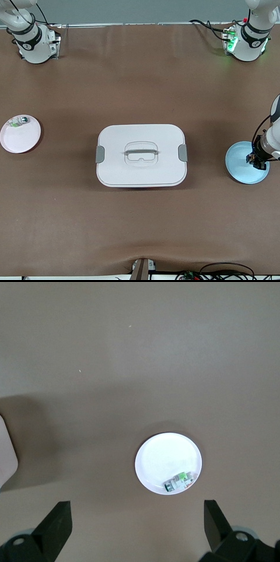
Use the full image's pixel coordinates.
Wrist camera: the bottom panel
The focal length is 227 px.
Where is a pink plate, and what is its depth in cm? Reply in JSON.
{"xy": [165, 457], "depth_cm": 63.2}
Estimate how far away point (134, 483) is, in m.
0.654
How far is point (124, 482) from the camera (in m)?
0.652
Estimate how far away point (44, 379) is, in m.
0.576
